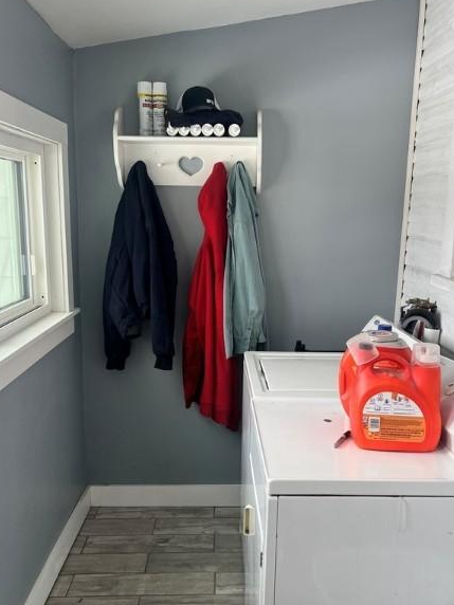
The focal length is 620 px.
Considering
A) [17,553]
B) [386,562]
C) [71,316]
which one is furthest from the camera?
[71,316]

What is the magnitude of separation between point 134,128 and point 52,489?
155 centimetres

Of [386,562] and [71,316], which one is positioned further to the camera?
[71,316]

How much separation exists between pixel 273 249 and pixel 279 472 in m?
1.57

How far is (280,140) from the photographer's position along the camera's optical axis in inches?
108

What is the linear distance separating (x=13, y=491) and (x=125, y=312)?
92 centimetres

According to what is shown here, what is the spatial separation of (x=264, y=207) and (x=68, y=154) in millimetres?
851

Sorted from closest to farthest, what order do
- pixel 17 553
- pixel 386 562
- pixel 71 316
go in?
pixel 386 562, pixel 17 553, pixel 71 316

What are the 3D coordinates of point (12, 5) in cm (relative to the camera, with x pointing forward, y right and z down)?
(198, -65, -90)

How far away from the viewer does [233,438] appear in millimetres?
2960

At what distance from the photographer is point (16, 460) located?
6.55ft

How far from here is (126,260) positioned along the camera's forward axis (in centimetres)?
266

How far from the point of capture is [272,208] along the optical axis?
2.77 metres

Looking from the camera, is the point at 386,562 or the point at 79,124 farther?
the point at 79,124

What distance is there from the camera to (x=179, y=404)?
9.65 ft

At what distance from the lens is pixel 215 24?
2.65 metres

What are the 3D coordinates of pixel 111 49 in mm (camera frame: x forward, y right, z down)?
(2707, -483, -1062)

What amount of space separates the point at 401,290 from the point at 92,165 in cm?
147

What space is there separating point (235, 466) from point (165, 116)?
1.64 meters

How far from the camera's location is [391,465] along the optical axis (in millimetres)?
1417

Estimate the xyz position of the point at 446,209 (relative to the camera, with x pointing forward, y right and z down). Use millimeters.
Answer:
(2241, 789, -332)

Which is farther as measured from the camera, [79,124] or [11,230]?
[79,124]

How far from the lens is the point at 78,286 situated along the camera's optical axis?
9.32 feet
